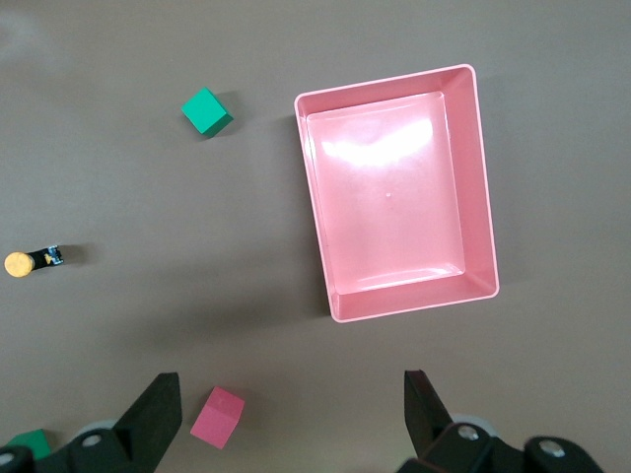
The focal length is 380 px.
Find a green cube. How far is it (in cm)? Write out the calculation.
Position in the image: (204, 110)
Opposite edges: (192, 97), (221, 129)
Apparent span = sqrt((221 - 192)**2 + (129 - 97)**2) = 43 px
Actual span ~ 6.0 cm
Depth = focal length * actual span / apparent span = 380 * 6.0 / 43 = 53.0 cm
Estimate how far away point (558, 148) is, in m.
0.599
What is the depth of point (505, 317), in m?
0.644
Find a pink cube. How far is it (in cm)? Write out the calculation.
Position in the image: (215, 424)
Opposite edges: (203, 409), (235, 427)
Apparent span = sqrt((235 - 203)**2 + (427 - 409)**2) = 37 px
Actual span ~ 5.9 cm
Depth = focal length * actual span / apparent span = 380 * 5.9 / 37 = 60.6 cm
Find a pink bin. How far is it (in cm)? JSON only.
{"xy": [392, 150], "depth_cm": 60.5}
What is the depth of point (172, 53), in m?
0.589
